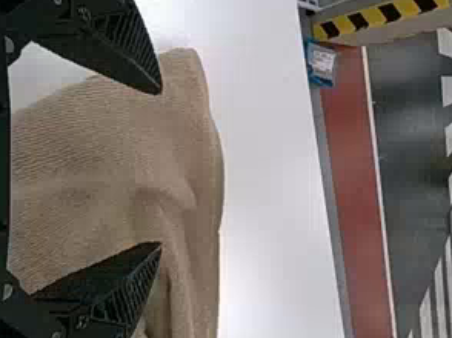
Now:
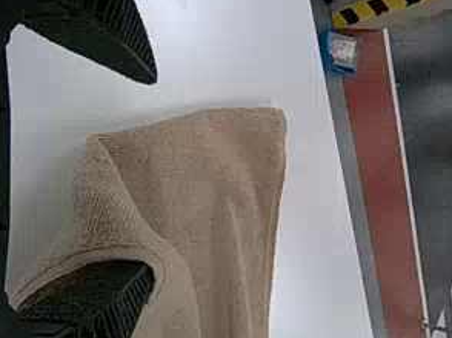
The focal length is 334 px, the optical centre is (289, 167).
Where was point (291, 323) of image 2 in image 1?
[256, 325]
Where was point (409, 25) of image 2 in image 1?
[386, 47]
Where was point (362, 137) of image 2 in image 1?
[337, 150]
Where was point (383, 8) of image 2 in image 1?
[363, 23]
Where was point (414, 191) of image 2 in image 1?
[386, 208]
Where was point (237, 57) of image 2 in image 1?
[209, 15]
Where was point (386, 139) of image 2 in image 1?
[361, 154]
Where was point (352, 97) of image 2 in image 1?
[330, 110]
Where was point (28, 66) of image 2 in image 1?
out of view
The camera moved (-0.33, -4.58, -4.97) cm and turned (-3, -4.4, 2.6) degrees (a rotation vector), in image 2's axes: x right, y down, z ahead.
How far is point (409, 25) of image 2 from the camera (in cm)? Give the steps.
Same point in image 1: (386, 47)
Lens distortion: small
With the camera's turn undone = (386, 47) rotated by (3, 4.4, -2.6) degrees = (411, 18)
Parallax in y = 18 - 25 = -7 px, too small to triangulate
Depth by eye ≈ 331.9 cm
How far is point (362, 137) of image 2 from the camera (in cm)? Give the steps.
Same point in image 1: (337, 150)
Lens distortion: small
With the camera's turn undone = (337, 150) rotated by (3, 4.4, -2.6) degrees = (363, 129)
Parallax in y = 129 - 137 = -8 px, too small to triangulate
Depth by eye ≈ 239.8 cm
